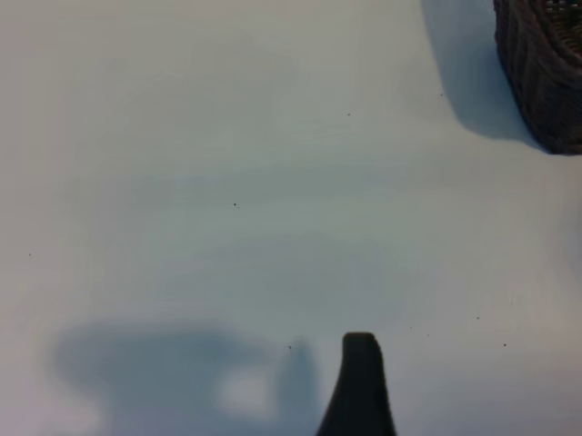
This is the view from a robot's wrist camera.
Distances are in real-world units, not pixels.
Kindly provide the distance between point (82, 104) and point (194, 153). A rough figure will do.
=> 10 centimetres
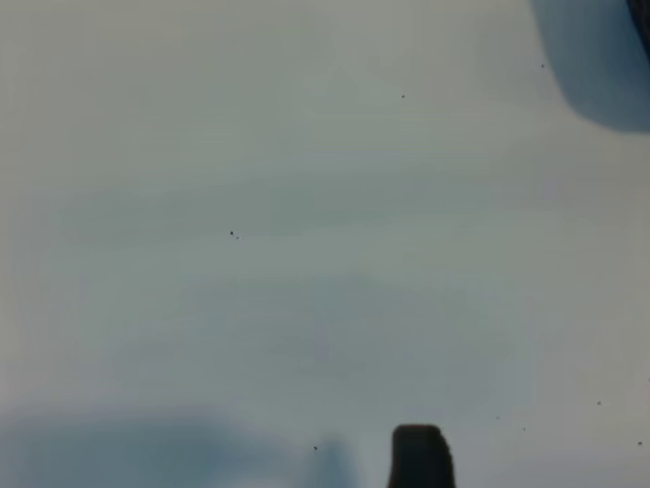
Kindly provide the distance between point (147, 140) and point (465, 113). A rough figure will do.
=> 16 centimetres
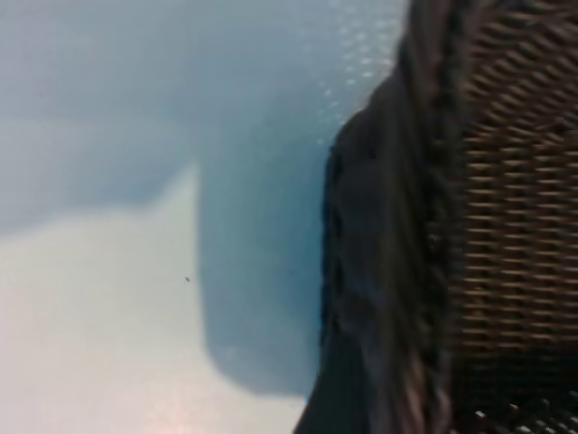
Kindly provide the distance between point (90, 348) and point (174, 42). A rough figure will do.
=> 11 centimetres
